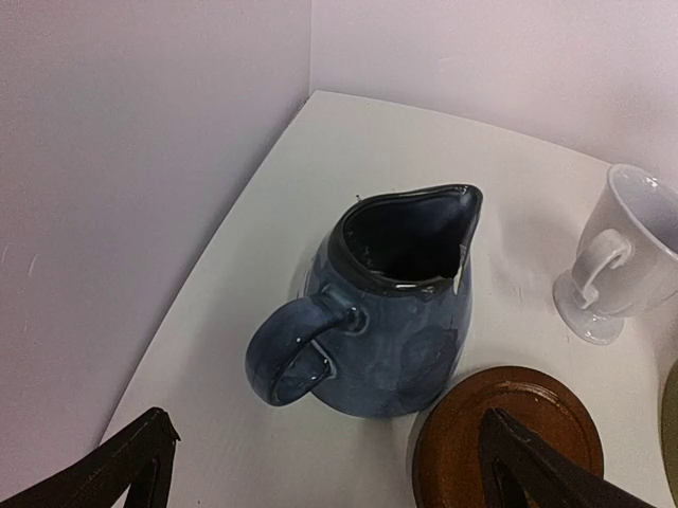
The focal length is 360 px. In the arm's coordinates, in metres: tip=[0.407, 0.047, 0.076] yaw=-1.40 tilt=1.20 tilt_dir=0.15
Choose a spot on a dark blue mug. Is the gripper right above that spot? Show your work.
Dark blue mug: at (387, 307)
Where the gripper would land: (318, 470)
Gap right in the image: about 0.020 m
Gap up in the image: about 0.043 m
Image right, in the arm's axes = (cos(yaw), sin(yaw)) = (cos(-1.40), sin(-1.40)) = (0.170, -0.985)
Image up, in the arm's axes = (-sin(yaw), cos(yaw)) = (0.985, 0.170)
Move = gap right * image right + gap up * image up = 0.020 * (0.170, -0.985) + 0.043 * (0.985, 0.170) = (0.046, -0.012) m
Target = tip + move = (0.407, 0.047) + (0.046, -0.012) = (0.453, 0.035) m
Distance to move = sqrt(0.046^2 + (-0.012)^2) = 0.048 m
Lined up (within 0.02 m)? 0.048 >= 0.02, so no
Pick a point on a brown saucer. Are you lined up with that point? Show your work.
Brown saucer: at (453, 449)
Where the gripper would land: (318, 470)
Gap right in the image: about 0.064 m
Gap up in the image: about 0.006 m
Image right, in the arm's axes = (cos(yaw), sin(yaw)) = (cos(-1.40), sin(-1.40)) = (0.170, -0.985)
Image up, in the arm's axes = (-sin(yaw), cos(yaw)) = (0.985, 0.170)
Move = gap right * image right + gap up * image up = 0.064 * (0.170, -0.985) + 0.006 * (0.985, 0.170) = (0.017, -0.062) m
Target = tip + move = (0.407, 0.047) + (0.017, -0.062) = (0.424, -0.015) m
Distance to move = sqrt(0.017^2 + (-0.062)^2) = 0.064 m
Lined up (within 0.02 m)? 0.064 >= 0.02, so no
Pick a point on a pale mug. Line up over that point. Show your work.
Pale mug: at (625, 259)
Where the gripper would land: (318, 470)
Gap right in the image: about 0.157 m
Gap up in the image: about 0.071 m
Image right, in the arm's axes = (cos(yaw), sin(yaw)) = (cos(-1.40), sin(-1.40)) = (0.170, -0.985)
Image up, in the arm's axes = (-sin(yaw), cos(yaw)) = (0.985, 0.170)
Move = gap right * image right + gap up * image up = 0.157 * (0.170, -0.985) + 0.071 * (0.985, 0.170) = (0.097, -0.143) m
Target = tip + move = (0.407, 0.047) + (0.097, -0.143) = (0.504, -0.096) m
Distance to move = sqrt(0.097^2 + (-0.143)^2) = 0.173 m
Lined up to begin with (within 0.02 m)? 0.173 >= 0.02, so no
